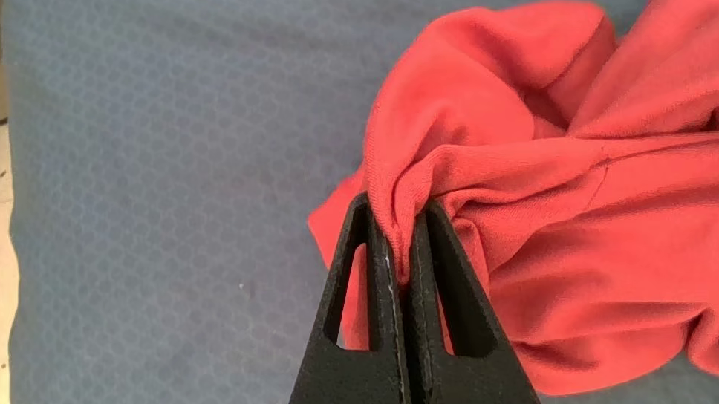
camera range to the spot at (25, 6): 0.26 m
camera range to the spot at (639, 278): 0.16 m
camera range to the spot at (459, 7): 0.22 m
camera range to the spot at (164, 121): 0.23 m
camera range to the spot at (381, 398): 0.07 m
